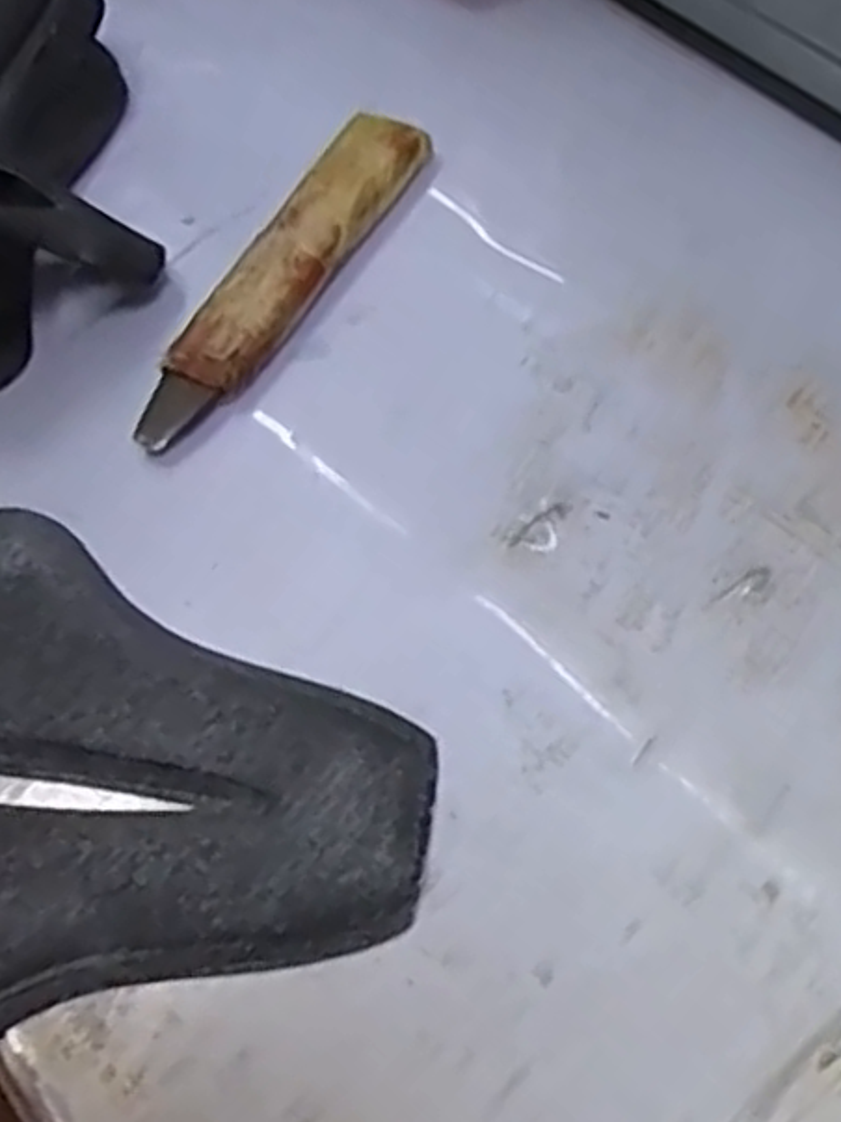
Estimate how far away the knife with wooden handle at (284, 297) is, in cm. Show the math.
Edge pixels: (403, 123), (141, 448)
True span ≈ 16.9 cm
Span in pixels = √((403 - 141)² + (448 - 123)²) = 417 px
Focal length ≈ 1180 px
Distance = focal length · true span / span in pixels = 1180 · 16.9 / 417 = 47.8 cm
